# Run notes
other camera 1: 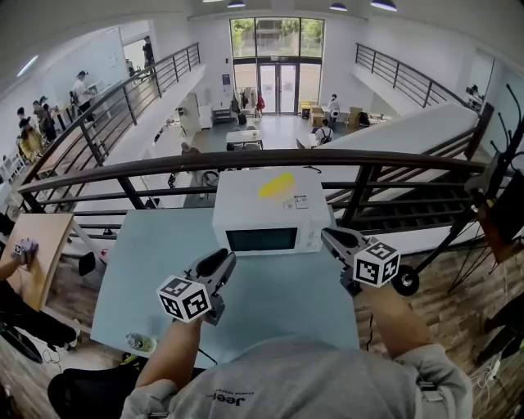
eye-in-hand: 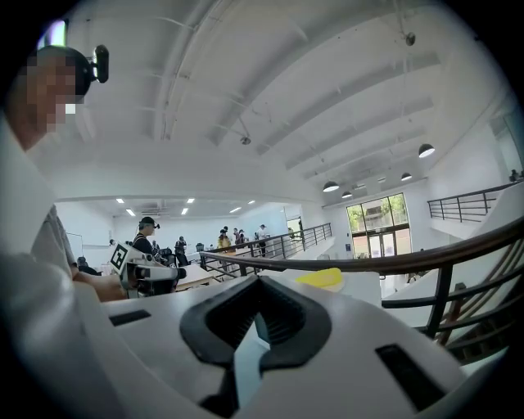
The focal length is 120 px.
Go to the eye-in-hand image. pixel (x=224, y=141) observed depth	277 centimeters
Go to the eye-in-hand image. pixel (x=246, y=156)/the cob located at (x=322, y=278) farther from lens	pixel (x=246, y=156)
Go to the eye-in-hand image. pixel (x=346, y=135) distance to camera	297 centimeters
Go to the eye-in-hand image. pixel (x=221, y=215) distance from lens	586 centimeters
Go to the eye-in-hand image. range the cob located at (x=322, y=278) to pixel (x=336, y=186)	374 centimeters
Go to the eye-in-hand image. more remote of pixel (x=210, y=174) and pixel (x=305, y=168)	pixel (x=305, y=168)
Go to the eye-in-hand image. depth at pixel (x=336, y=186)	332 centimeters
